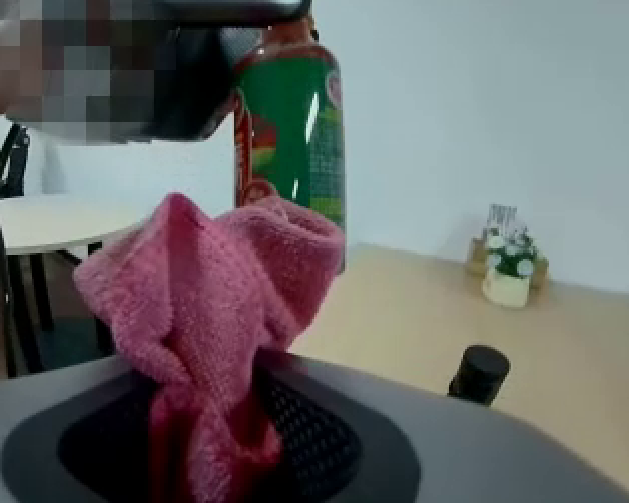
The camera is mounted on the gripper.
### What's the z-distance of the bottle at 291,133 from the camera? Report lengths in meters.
0.119 m.

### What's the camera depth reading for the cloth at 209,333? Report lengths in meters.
0.083 m.

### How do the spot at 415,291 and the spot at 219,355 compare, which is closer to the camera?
The spot at 219,355.

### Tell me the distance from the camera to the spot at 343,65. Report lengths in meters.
0.950 m.

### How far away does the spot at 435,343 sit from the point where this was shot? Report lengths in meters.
0.584 m.

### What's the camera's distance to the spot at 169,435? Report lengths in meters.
0.078 m.

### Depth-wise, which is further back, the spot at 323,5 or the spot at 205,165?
The spot at 205,165.

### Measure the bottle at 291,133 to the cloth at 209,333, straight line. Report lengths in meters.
0.083 m.

